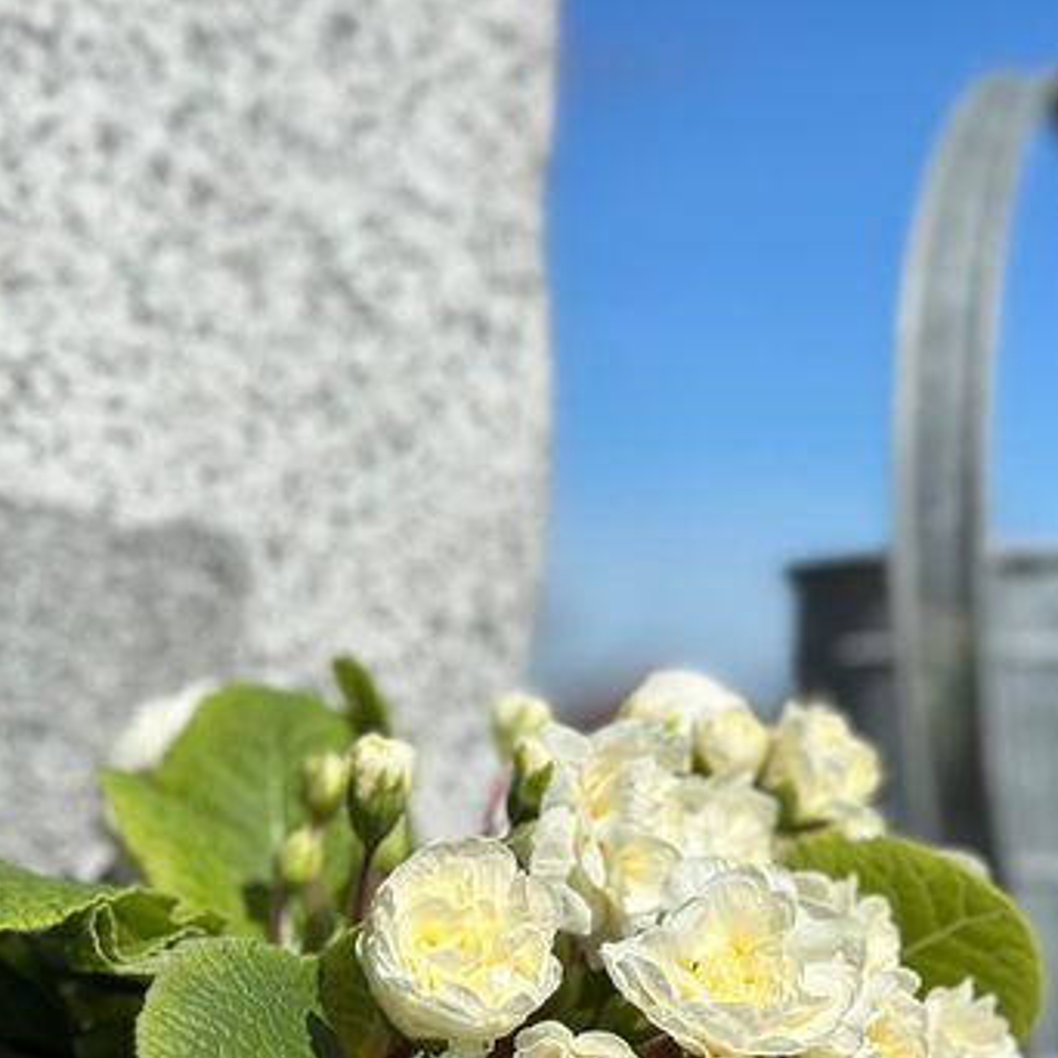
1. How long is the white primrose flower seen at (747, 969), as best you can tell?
Around 39 mm.
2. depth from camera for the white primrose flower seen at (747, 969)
Around 509 mm.
